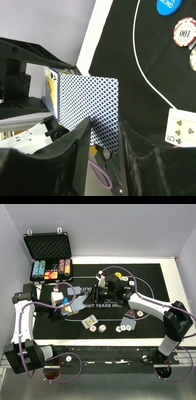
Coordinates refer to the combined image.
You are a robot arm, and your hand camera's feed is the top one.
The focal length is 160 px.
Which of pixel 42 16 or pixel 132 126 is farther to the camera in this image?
pixel 42 16

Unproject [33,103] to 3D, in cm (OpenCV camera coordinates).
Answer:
(-10.1, 0.9, 26.3)

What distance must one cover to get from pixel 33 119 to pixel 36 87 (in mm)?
149

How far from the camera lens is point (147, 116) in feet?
1.074

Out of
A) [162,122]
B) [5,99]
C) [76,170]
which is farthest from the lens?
[162,122]

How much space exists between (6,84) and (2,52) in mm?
65

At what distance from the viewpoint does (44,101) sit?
0.866 ft

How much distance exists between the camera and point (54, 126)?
1.365ft

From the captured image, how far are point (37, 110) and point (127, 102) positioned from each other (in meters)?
0.207

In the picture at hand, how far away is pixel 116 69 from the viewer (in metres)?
0.409

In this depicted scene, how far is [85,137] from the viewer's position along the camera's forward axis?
0.109 meters

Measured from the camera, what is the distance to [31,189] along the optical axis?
1.74 inches

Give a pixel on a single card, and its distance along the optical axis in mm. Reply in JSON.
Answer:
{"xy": [89, 106], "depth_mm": 162}

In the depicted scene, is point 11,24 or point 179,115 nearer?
point 179,115

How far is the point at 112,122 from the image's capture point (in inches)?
5.65

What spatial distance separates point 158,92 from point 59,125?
10.10 inches

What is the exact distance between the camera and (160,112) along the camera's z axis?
300 mm

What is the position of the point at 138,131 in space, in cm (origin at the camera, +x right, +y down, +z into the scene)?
(9.0, 7.5, 35.2)
